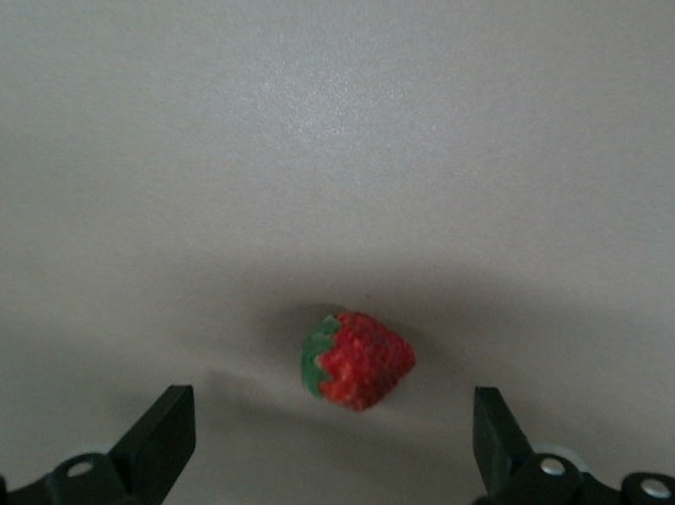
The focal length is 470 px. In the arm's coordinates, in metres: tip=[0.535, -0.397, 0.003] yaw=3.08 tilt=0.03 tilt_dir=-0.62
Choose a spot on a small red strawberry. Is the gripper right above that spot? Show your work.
Small red strawberry: at (355, 359)
Going straight down, the gripper lands at: (337, 386)
Error right in the picture: about 0.008 m
Error up in the picture: about 0.020 m
Picture right, in the arm's axes = (cos(yaw), sin(yaw)) = (cos(3.08), sin(3.08)) = (-0.998, 0.062)
Picture up, in the arm's axes = (-sin(yaw), cos(yaw)) = (-0.062, -0.998)
Move = error right * picture right + error up * picture up = 0.008 * (-0.998, 0.062) + 0.020 * (-0.062, -0.998) = (-0.009, -0.019) m
Target = tip + move = (0.535, -0.397) + (-0.009, -0.019) = (0.526, -0.416) m
Distance to move = sqrt((-0.009)^2 + (-0.019)^2) = 0.021 m
Lined up (within 0.02 m)? 0.021 >= 0.02, so no
